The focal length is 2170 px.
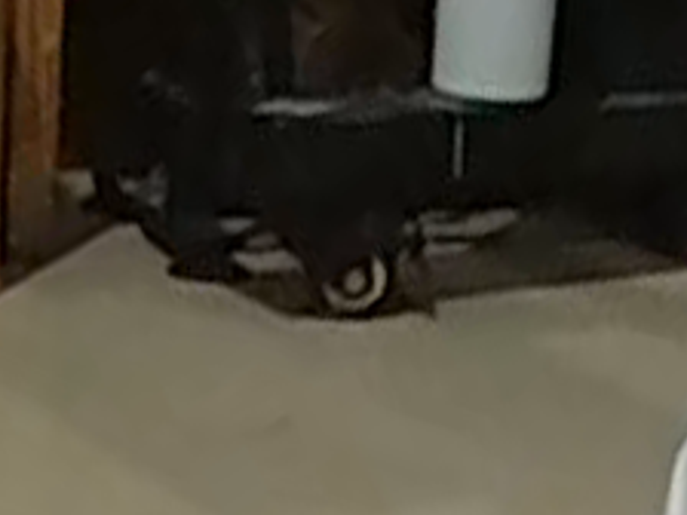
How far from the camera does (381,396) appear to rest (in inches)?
52.46

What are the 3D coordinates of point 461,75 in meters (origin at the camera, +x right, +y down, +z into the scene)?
(0.081, -0.125, 1.489)

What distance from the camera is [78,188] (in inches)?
63.11

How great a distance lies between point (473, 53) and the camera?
4.890 ft

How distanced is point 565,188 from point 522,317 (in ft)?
0.401

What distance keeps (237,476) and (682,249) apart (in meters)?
0.517

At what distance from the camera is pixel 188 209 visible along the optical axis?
1549mm

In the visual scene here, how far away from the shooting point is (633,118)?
155.4 cm

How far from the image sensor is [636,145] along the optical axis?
61.86 inches

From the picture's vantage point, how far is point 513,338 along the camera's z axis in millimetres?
1444

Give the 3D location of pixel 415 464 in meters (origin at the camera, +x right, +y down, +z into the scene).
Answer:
(0.044, 0.127, 1.327)

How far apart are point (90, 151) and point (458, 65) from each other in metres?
0.286

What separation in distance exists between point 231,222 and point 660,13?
342mm

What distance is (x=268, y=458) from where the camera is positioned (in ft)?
4.088

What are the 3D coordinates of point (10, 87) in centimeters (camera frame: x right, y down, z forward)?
(-22.6, -11.6, 150.9)

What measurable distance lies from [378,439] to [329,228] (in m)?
0.160

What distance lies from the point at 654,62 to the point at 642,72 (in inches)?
0.47

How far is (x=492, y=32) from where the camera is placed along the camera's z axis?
1488mm
